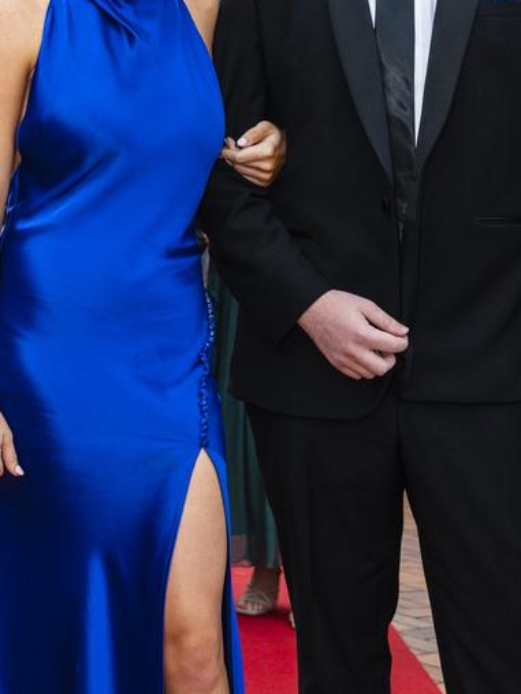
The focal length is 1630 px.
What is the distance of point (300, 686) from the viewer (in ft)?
10.2

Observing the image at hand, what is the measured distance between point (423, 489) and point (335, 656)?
388mm

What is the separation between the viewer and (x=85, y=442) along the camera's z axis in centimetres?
292

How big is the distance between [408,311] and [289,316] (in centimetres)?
22

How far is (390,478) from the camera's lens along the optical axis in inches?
117

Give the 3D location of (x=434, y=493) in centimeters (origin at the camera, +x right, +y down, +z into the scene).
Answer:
(31, 26, 292)

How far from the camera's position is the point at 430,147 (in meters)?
2.87

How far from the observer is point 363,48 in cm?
290

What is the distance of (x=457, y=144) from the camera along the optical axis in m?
2.89

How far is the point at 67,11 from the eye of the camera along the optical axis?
2945mm

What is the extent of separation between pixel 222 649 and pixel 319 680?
208 mm

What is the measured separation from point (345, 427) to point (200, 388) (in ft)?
0.93

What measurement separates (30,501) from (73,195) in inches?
22.1

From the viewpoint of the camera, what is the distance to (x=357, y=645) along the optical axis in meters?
3.08

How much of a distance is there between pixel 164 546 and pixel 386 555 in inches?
16.9

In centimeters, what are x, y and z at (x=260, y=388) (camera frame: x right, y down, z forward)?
(0, 8, 306)

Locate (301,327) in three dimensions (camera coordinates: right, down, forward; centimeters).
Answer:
(8, -4, 297)

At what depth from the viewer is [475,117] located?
288 cm
